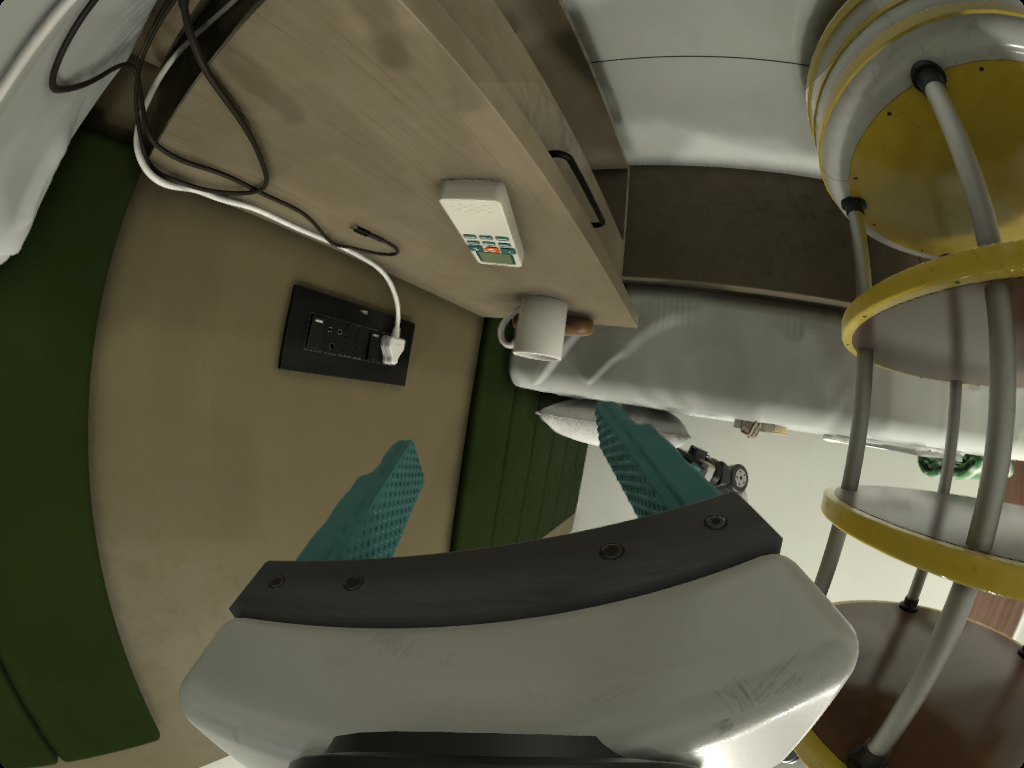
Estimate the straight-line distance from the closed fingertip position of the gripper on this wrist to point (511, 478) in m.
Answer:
0.902

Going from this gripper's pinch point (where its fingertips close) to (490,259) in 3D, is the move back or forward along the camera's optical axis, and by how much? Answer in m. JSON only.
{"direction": "forward", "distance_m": 0.223}

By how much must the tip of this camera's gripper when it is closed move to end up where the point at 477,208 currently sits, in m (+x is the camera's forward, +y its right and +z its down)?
(0.102, -0.025, -0.170)

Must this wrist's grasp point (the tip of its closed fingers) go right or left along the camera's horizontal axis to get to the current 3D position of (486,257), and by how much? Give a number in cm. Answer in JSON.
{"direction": "left", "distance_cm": 2.5}

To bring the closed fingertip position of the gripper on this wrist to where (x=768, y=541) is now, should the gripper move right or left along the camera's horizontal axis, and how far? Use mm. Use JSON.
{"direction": "right", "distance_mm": 47}

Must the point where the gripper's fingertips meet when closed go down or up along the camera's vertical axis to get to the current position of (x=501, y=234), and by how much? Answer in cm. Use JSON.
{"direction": "up", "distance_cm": 16.6}

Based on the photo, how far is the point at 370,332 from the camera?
560mm

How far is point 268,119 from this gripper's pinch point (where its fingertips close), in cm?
27.3

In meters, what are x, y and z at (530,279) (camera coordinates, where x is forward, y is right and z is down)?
(0.523, 0.026, -0.146)

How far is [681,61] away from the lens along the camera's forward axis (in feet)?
1.419

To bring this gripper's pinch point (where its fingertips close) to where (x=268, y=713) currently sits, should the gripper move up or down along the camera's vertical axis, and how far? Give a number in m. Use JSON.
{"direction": "down", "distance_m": 0.018}

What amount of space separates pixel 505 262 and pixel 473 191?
0.140 metres

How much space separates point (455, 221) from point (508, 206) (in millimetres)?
50

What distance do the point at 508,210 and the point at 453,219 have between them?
49 millimetres

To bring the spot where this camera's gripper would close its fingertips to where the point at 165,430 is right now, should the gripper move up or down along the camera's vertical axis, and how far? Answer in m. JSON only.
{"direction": "down", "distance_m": 0.021}

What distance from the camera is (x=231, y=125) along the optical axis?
7.24 inches

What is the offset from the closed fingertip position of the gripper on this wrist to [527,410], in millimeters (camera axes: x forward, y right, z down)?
(908, 47, 46)

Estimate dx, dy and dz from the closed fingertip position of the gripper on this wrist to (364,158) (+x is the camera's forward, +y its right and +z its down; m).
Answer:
(0.064, -0.112, -0.204)

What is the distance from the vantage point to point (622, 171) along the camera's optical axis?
71.5cm

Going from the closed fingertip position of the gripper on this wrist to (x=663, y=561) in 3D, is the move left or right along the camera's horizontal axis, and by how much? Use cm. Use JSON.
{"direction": "right", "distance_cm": 2.8}
